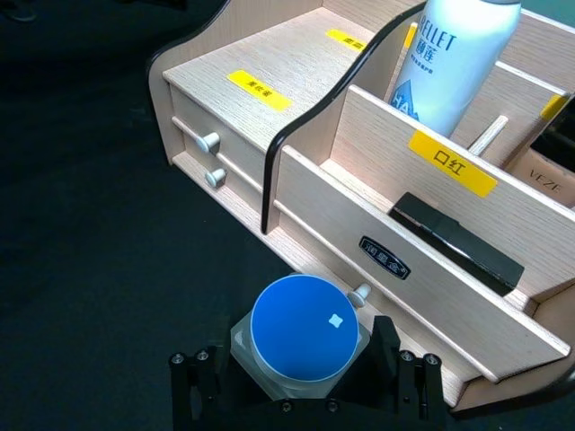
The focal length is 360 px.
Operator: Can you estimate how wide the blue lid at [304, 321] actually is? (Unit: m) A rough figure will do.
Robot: About 0.05 m
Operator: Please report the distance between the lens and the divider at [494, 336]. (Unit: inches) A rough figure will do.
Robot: About 6 in
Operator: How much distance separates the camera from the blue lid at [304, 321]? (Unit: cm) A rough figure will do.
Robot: About 17 cm
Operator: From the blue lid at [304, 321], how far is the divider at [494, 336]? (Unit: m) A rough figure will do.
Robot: About 0.09 m
